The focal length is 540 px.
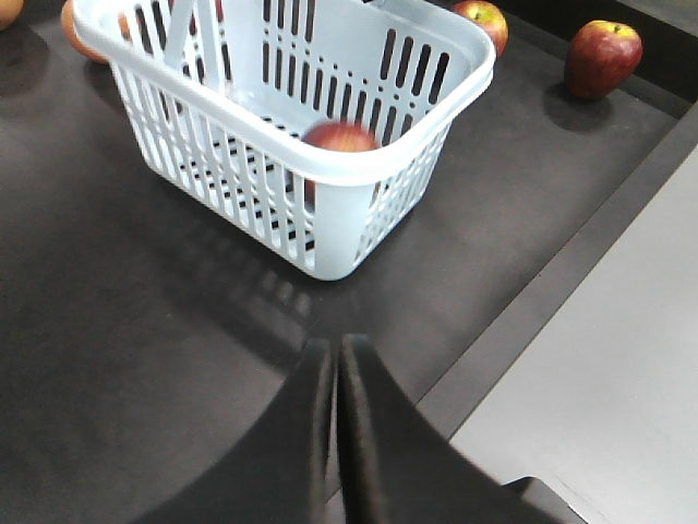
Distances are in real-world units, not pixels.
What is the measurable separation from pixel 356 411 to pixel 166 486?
28.4 cm

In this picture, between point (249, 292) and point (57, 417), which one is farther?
point (249, 292)

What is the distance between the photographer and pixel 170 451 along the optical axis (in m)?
0.336

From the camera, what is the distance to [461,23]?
0.402 metres

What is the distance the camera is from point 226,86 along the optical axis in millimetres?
539

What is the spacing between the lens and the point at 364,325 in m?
0.406

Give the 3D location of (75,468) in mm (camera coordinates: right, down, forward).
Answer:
(-158, 136, 324)

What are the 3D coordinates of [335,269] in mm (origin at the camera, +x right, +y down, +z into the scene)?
(-4, 22, 402)

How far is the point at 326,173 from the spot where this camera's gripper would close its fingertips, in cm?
19.1

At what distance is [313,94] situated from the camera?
1.691ft

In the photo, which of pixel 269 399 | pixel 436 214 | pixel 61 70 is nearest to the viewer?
pixel 269 399

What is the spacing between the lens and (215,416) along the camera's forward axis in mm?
352

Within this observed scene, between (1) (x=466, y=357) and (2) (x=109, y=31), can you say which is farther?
(2) (x=109, y=31)

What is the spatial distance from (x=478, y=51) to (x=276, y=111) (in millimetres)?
225

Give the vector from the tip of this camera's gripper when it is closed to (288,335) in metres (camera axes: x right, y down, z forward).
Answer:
(-0.038, 0.040, 0.275)

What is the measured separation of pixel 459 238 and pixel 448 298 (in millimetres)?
65

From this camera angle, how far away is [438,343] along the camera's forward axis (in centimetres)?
40.1

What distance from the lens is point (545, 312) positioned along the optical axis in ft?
1.189

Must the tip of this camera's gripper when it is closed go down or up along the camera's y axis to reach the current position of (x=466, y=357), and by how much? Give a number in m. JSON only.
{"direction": "down", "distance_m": 0.044}

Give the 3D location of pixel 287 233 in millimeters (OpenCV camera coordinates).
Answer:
(-39, -5, 391)

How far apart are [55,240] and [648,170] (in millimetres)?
490

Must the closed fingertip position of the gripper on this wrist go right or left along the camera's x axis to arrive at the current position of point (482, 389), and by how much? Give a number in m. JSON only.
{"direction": "right", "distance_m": 0.086}

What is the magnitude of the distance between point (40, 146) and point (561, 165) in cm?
49.7

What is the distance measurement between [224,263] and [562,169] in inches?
13.39

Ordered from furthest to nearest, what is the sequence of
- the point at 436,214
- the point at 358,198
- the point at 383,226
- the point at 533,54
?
the point at 533,54 → the point at 436,214 → the point at 383,226 → the point at 358,198

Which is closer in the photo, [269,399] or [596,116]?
[269,399]

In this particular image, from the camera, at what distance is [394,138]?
1.586 ft
